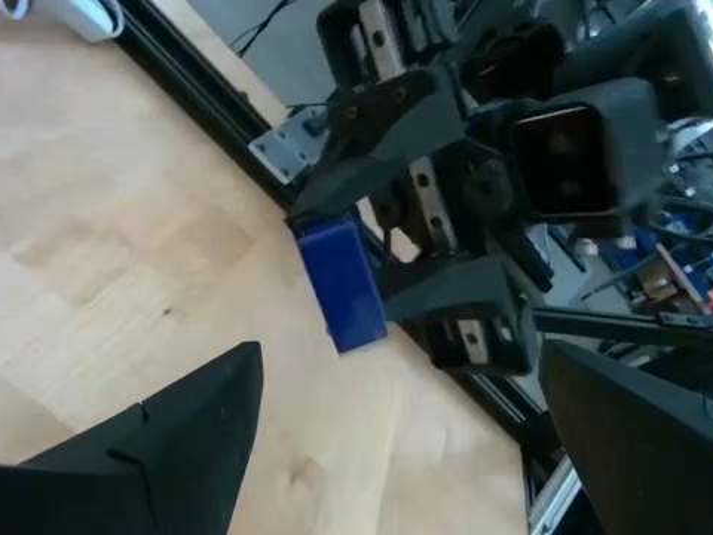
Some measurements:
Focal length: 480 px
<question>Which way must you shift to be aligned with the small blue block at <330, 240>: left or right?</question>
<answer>left</answer>
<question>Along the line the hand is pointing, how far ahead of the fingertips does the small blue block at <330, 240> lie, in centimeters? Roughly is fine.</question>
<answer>3</answer>
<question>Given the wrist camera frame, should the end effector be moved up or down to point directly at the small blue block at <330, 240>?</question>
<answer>up</answer>
